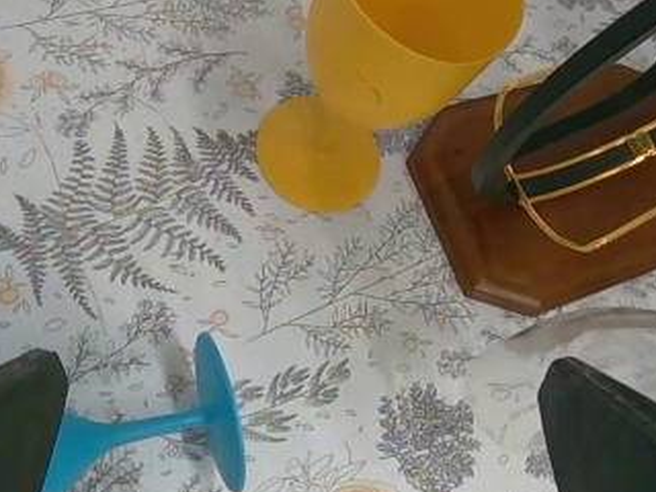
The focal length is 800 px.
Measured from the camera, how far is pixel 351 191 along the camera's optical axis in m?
0.46

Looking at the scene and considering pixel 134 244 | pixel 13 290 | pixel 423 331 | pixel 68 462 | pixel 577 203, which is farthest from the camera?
pixel 577 203

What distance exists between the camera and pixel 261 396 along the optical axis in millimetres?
410

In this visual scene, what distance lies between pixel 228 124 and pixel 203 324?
0.393 feet

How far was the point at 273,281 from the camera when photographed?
1.421 ft

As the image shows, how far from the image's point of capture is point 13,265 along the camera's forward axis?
39.7 cm

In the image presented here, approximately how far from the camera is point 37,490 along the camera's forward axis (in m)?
0.14

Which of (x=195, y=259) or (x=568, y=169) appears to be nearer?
(x=195, y=259)

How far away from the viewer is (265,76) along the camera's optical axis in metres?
0.48

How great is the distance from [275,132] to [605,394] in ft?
1.18

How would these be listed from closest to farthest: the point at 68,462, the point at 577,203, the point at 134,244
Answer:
1. the point at 68,462
2. the point at 134,244
3. the point at 577,203

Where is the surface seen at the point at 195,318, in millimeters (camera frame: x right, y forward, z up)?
(-69, 414, -38)

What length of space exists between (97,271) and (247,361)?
90mm

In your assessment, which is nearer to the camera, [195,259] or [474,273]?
[195,259]

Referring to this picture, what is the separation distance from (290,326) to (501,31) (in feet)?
0.61

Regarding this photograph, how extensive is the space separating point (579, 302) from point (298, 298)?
17.5 cm

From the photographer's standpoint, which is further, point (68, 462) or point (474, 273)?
point (474, 273)

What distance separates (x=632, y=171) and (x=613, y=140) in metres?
0.04

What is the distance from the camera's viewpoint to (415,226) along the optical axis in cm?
47.0

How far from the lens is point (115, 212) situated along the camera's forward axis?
42.1cm

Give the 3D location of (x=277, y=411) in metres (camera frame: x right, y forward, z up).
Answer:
(-0.026, 0.410, -0.085)

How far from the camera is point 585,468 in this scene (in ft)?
0.41

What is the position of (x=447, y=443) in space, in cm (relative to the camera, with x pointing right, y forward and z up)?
(6.5, 43.0, -10.7)
